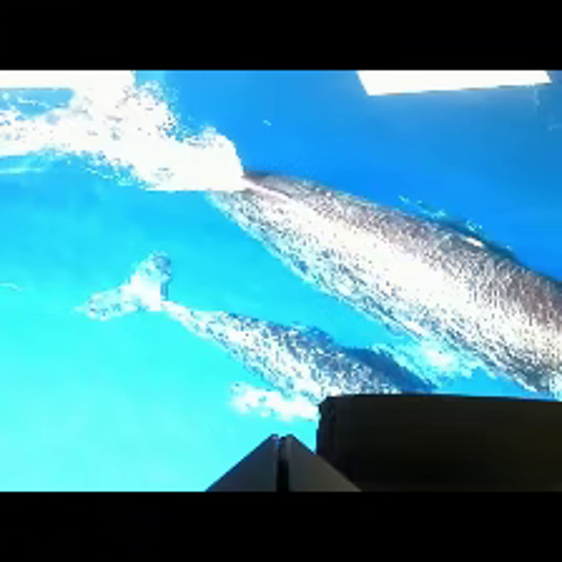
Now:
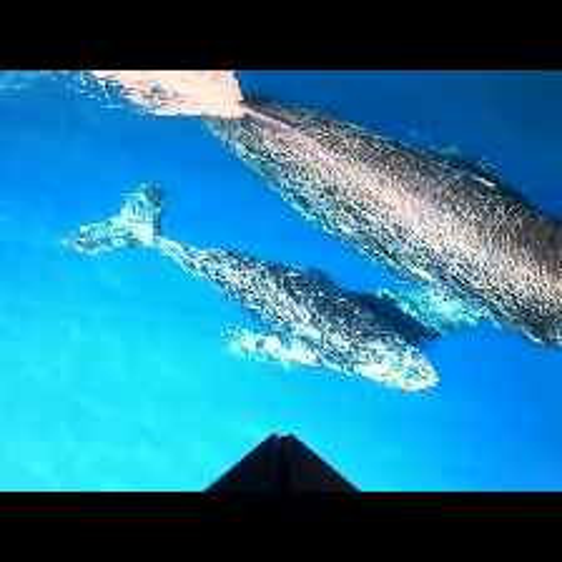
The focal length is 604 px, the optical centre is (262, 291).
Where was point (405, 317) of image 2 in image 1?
[401, 370]
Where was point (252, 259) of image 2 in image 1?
[254, 320]
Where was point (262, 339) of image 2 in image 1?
[264, 395]
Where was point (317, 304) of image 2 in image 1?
[316, 360]
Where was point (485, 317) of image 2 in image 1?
[479, 368]
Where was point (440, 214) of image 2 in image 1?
[432, 272]
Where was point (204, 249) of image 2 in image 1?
[209, 313]
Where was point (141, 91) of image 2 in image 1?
[150, 170]
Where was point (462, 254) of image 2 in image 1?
[455, 309]
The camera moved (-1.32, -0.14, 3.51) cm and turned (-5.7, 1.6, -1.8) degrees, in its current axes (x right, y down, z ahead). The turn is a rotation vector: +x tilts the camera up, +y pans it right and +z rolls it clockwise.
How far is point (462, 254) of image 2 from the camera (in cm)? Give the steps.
In image 1: (455, 309)
Lens distortion: small
Without the rotation = (455, 309) rotated by (5.7, -1.6, 1.8) degrees = (437, 255)
Shift in x = 437 - 462 = -25 px
Pixels from centre = 437 - 262 = 175 px
Depth = (focal length * move right - pixels from centre * move ahead) / shift = (604 * (-1.32) - 175 * 3.51) / (-25) = (-797.28 - 614.25) / (-25) = -1411.53 / (-25) = 56.5 cm
